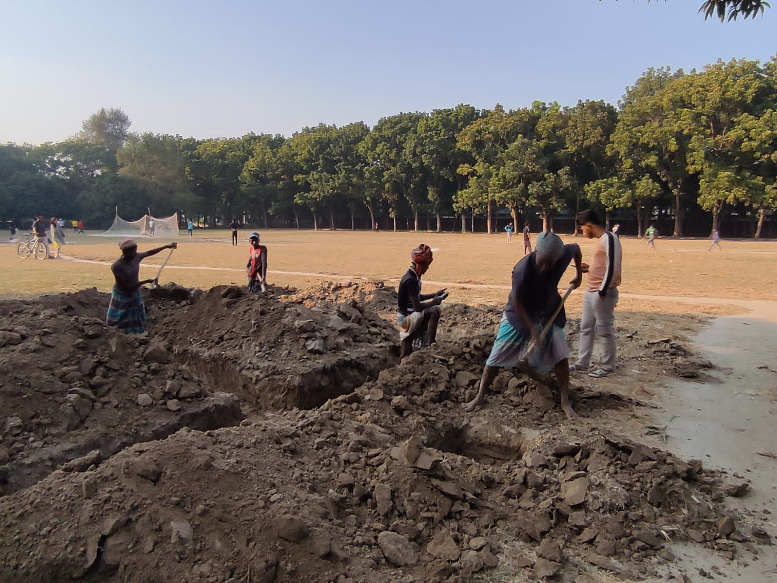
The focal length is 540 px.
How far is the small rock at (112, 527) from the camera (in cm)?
254.7
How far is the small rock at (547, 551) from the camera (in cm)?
275.4
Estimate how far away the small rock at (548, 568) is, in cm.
264.5
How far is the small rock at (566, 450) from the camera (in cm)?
360.7
